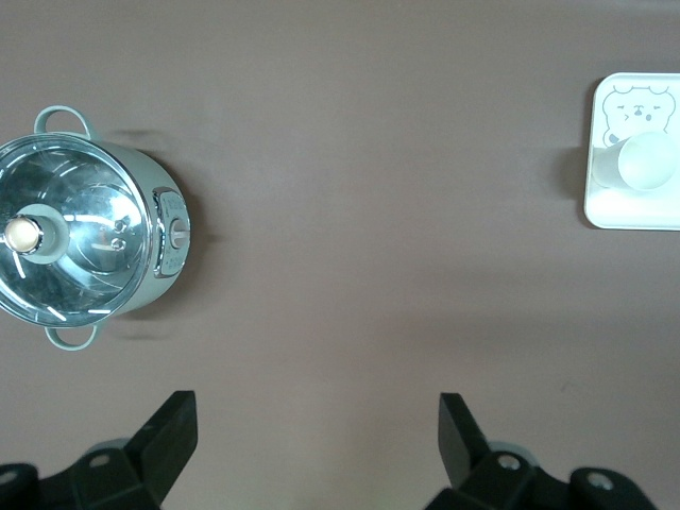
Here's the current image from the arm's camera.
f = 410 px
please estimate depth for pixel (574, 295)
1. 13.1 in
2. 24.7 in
2
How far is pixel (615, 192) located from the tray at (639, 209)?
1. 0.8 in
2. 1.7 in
2
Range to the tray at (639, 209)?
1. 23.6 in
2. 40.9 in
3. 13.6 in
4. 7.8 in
1
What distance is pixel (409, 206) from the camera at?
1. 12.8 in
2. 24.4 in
2
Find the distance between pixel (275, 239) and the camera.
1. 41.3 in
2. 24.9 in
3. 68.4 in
2
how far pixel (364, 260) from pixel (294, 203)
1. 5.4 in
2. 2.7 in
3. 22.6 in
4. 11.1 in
1
